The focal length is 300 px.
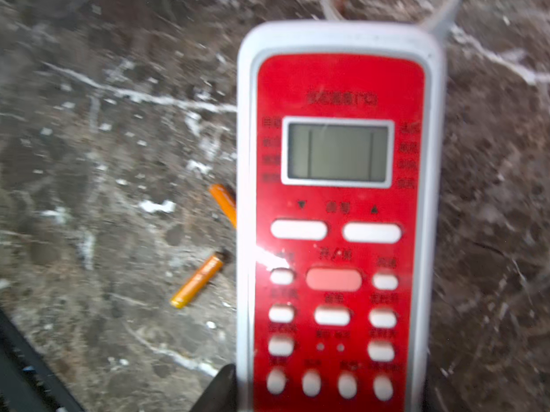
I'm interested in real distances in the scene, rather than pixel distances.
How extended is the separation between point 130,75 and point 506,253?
0.32 metres

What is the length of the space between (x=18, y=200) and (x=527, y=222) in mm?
403

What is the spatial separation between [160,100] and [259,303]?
9.25 inches

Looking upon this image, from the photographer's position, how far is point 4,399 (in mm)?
269

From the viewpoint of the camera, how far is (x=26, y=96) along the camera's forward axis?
0.34 metres

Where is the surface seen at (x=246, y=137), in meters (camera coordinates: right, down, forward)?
(-0.006, -0.016, 0.079)

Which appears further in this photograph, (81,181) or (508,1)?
(81,181)

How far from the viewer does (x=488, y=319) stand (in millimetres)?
143

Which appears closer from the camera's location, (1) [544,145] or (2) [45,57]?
(1) [544,145]

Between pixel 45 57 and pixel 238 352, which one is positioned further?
pixel 45 57

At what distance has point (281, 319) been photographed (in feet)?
0.26

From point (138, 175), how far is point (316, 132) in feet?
0.72

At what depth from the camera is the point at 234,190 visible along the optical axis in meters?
0.22

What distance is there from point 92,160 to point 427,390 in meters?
0.30

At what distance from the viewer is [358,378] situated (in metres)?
0.08

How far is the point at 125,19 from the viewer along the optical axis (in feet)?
1.02

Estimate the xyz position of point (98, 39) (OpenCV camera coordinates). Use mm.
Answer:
(-163, -149, 319)

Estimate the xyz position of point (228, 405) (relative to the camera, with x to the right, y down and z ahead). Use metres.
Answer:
(-0.011, 0.049, 0.080)

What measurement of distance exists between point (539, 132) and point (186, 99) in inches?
9.92

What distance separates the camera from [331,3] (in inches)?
7.77

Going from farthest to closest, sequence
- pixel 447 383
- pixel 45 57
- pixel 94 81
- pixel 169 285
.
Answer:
1. pixel 45 57
2. pixel 94 81
3. pixel 169 285
4. pixel 447 383

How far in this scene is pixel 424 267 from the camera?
7.1 centimetres

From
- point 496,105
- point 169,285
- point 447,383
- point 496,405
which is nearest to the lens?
point 447,383
